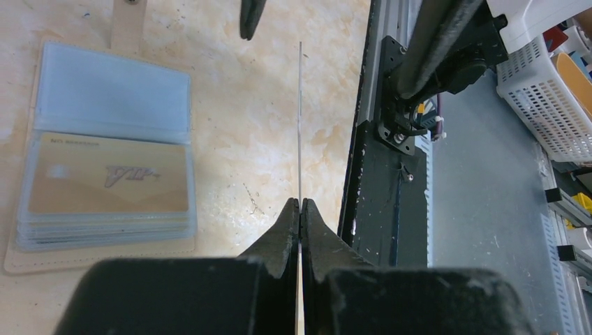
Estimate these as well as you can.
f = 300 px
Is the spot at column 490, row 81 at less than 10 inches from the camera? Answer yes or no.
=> no
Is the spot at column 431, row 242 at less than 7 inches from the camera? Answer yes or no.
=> no
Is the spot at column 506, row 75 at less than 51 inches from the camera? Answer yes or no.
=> yes
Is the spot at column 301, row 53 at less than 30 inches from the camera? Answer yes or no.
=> yes
